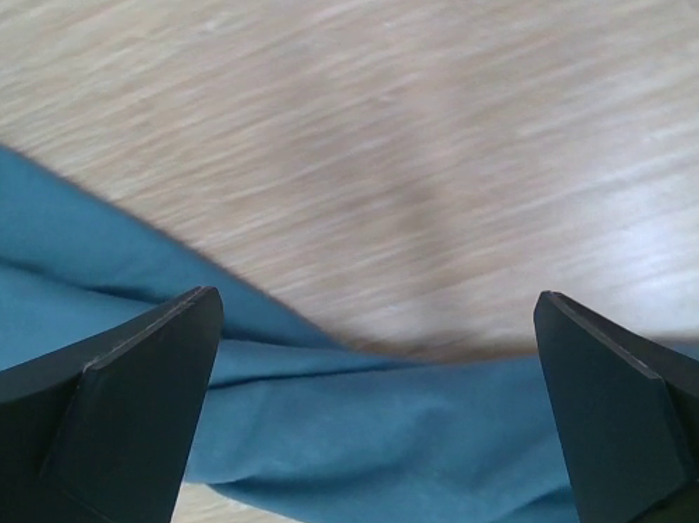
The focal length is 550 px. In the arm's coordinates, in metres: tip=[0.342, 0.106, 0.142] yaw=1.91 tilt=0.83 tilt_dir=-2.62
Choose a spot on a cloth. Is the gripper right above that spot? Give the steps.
Cloth: pixel (402, 454)
Going straight down, the gripper lands at: (427, 260)
Error right in the image ~ -0.006 m
Error up in the image ~ -0.083 m
Image right, in the arm's axes = (cos(yaw), sin(yaw)) = (cos(1.91), sin(1.91)) = (-0.333, 0.943)
Image up, in the arm's axes = (-sin(yaw), cos(yaw)) = (-0.943, -0.333)
Move = error right * image right + error up * image up = -0.006 * (-0.333, 0.943) + (-0.083) * (-0.943, -0.333) = (0.080, 0.022) m
Goal = tip + move = (0.342, 0.106) + (0.080, 0.022) = (0.422, 0.128) m
Length of the move = sqrt(0.080**2 + 0.022**2) = 0.083 m
Lined up (within 0.02 m)? 0.083 >= 0.02, so no
